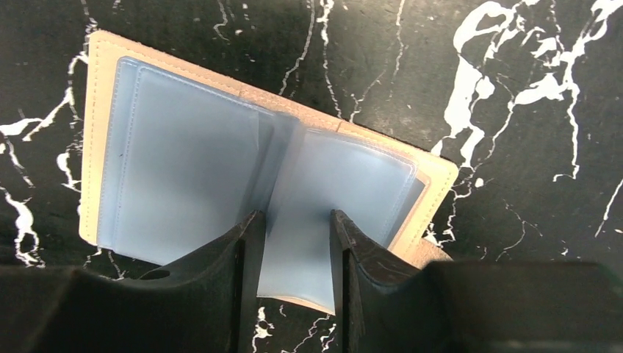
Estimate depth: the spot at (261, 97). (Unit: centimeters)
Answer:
about 13.2cm
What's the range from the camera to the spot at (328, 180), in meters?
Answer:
about 0.146m
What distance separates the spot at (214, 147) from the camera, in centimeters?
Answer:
about 14.1cm
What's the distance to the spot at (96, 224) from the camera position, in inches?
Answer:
about 6.3in
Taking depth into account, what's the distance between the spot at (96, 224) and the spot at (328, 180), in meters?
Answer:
about 0.119m
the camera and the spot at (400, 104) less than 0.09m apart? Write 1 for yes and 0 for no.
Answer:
0
